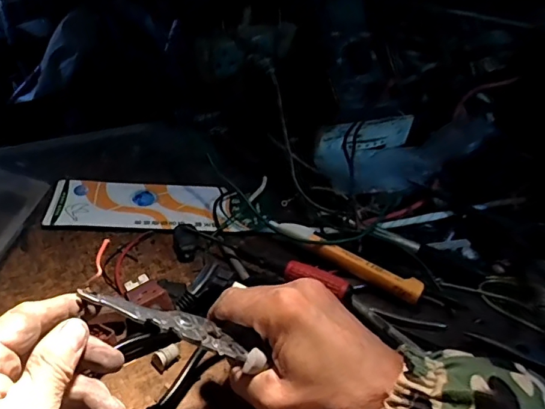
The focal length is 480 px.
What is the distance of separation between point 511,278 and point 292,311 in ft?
0.984

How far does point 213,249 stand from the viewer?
19.02 inches

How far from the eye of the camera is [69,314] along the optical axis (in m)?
0.251

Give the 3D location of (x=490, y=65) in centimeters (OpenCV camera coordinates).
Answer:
(28.9, -19.2, 74.5)

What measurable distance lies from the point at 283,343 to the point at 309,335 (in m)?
0.015

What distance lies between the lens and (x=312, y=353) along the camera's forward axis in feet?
0.911

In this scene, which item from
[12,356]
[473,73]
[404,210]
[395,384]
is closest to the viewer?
[12,356]

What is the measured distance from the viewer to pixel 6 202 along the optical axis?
45.9 centimetres

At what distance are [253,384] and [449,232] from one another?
333 millimetres

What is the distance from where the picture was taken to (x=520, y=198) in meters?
0.557

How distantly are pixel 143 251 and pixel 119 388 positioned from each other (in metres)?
0.154

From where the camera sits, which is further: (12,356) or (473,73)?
(473,73)

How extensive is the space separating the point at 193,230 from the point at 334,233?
0.476 ft

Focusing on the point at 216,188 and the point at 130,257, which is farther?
the point at 216,188

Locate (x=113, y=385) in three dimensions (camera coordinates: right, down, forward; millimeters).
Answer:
(-123, 140, 349)

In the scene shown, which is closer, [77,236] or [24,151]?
[77,236]

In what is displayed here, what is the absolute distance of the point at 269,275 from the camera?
0.463m

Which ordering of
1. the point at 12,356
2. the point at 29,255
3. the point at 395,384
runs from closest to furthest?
1. the point at 12,356
2. the point at 395,384
3. the point at 29,255

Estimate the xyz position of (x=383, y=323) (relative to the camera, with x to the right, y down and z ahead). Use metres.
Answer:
(0.087, 0.099, 0.424)

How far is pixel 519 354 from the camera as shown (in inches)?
16.87

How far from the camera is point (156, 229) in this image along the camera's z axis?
1.607ft

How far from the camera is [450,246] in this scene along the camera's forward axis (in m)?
0.530

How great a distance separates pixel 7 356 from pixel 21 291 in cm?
21.2
